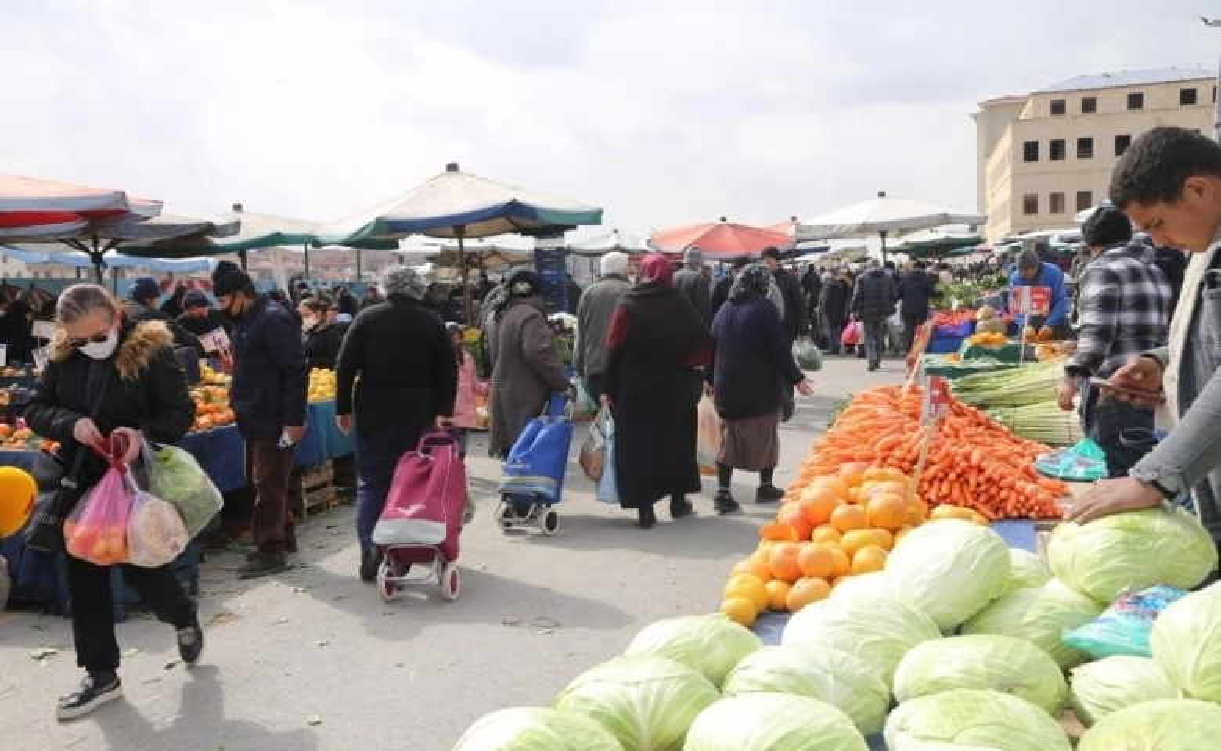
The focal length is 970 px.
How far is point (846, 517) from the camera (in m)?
3.553
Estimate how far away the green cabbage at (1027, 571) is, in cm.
249.1
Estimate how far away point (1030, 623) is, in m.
2.193
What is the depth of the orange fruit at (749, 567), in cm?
338.1
